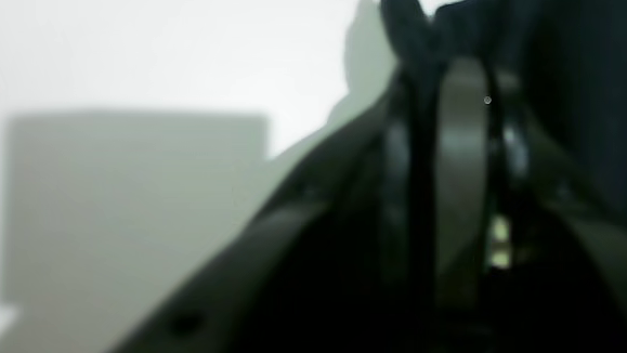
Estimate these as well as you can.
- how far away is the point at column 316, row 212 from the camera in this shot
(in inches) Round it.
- Approximately 3 in
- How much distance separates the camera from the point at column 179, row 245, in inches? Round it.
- Approximately 6 in
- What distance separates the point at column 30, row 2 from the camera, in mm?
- Approximately 139 mm
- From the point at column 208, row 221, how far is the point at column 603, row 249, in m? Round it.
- Approximately 0.09 m
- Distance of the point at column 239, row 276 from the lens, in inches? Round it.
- Approximately 3 in
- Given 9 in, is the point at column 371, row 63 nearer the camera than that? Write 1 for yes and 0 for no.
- 1
